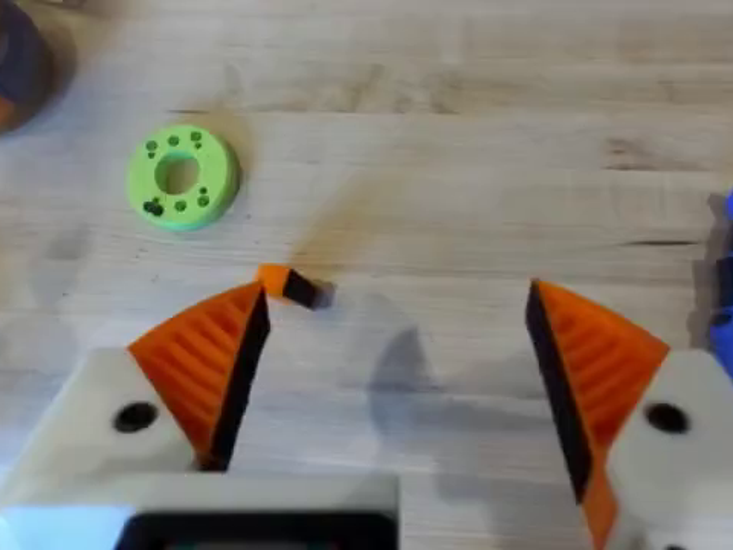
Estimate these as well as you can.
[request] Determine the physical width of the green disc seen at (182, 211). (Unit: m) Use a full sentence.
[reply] Edge to edge, the green disc seen at (182, 211) spans 0.090 metres.
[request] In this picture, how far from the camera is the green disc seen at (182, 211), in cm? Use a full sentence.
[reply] The distance from the camera to the green disc seen at (182, 211) is 45.5 centimetres.
